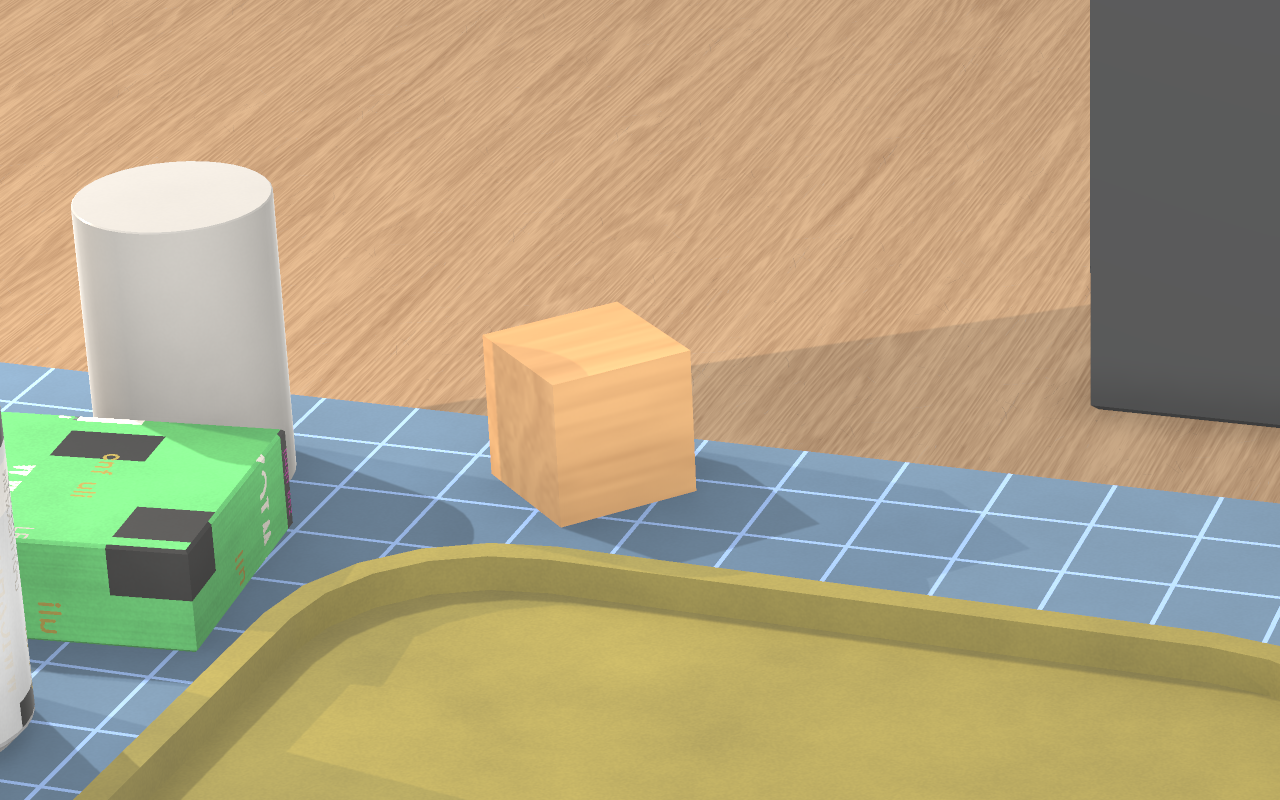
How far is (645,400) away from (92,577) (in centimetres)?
15.0

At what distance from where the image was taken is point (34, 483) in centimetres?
102.9

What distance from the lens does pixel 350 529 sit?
106.1 cm

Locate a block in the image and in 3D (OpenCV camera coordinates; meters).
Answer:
(590,413), at (-0.012, 0.003, 1.048)

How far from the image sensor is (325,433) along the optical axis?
111.6 cm

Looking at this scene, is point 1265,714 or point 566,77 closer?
point 1265,714

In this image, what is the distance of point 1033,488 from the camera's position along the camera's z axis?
106.5cm

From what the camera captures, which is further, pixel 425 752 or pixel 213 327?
pixel 213 327

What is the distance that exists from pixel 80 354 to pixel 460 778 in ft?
6.17

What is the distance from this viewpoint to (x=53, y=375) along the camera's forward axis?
3.810 ft

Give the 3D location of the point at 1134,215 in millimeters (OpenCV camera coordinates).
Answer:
(303, -113, 2559)

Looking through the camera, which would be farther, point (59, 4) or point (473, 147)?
point (59, 4)

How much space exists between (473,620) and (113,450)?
0.11m

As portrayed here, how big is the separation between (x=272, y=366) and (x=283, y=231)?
1.91 meters

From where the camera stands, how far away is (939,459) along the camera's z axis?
2.57 m

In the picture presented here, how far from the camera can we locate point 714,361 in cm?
272.2

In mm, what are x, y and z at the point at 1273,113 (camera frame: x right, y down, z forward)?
(380, -172, 2501)

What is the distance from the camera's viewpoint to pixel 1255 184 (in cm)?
252.3
